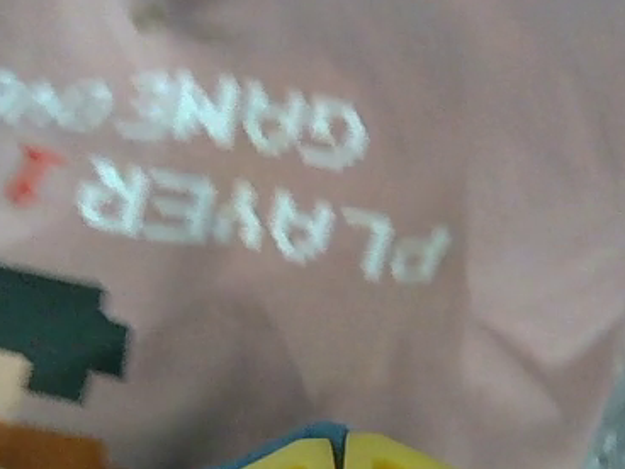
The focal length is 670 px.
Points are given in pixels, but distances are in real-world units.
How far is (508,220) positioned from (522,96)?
1.06 inches

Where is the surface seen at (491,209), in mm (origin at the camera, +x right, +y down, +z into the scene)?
(38, -5, 139)

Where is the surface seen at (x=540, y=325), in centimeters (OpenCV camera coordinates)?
(5.1, 2.0, 14.7)

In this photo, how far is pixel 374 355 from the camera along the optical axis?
14.1 centimetres

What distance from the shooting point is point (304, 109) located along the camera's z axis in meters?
0.136

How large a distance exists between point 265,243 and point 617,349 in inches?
3.39

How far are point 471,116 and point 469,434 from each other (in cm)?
7.0

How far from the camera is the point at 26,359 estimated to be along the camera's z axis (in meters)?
0.135

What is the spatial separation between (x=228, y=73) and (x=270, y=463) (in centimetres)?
8.4

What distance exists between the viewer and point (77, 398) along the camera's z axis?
0.442ft

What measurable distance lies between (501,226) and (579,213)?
0.061 feet

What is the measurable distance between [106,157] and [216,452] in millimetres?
65

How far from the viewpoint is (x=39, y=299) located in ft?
0.441

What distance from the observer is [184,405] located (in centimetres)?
13.6

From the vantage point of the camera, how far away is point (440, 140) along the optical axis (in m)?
0.137

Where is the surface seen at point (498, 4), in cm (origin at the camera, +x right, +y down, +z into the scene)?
(4.3, -5.3, 15.1)

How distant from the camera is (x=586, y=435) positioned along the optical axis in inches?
6.02

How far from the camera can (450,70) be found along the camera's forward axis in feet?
0.460
